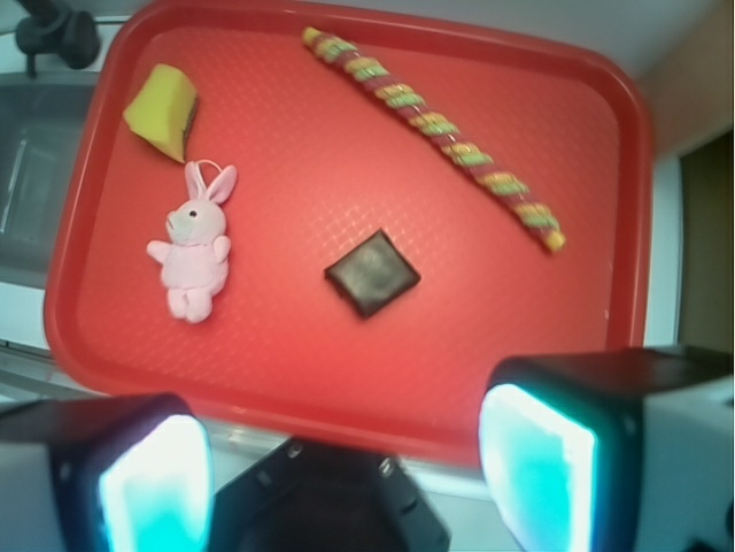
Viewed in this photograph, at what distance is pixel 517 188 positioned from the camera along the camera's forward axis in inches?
9.77

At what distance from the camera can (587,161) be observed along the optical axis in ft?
0.879

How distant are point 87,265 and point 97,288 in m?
0.019

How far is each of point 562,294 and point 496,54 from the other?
0.182 meters

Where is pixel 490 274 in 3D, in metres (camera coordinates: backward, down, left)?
(-0.259, -0.005, -0.098)

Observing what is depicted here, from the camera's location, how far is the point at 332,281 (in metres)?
0.243

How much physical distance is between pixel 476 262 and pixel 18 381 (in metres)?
0.349

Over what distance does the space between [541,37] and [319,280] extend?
0.812 ft

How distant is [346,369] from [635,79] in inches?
12.52

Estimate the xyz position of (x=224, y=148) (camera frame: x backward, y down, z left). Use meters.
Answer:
(-0.270, -0.095, 0.090)

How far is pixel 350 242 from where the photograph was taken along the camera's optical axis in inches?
10.32

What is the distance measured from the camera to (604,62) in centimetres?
26.5

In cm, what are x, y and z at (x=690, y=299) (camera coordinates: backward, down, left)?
(-25.3, 1.3, -24.7)

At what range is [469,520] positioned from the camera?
0.245m

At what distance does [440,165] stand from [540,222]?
0.257ft

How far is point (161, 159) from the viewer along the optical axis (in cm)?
27.2

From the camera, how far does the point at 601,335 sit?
0.839 feet

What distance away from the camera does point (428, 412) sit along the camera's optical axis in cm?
25.2
